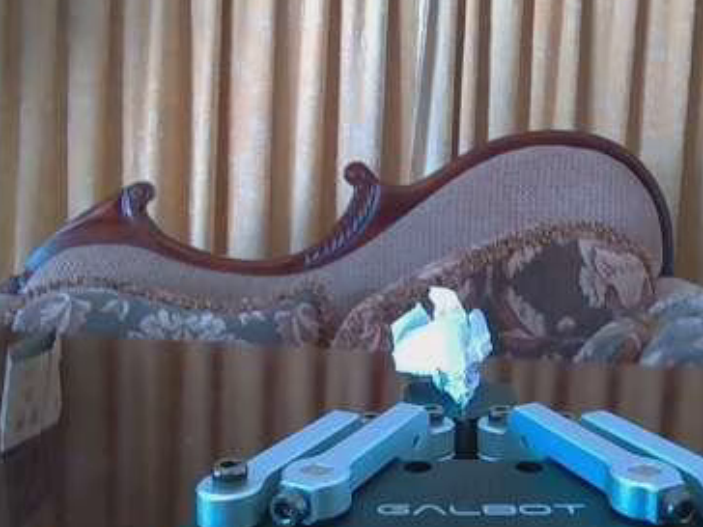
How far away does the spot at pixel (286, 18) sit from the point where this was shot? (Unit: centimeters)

roughly 239.9 cm

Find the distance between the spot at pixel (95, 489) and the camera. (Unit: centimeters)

roughly 46.5 cm

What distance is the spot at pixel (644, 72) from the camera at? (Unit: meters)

roughly 2.347 m

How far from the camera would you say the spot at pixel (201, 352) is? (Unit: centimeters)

roughly 73.6 cm

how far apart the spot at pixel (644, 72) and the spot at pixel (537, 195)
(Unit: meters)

roughly 0.857 m

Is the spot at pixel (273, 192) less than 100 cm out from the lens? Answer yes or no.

no

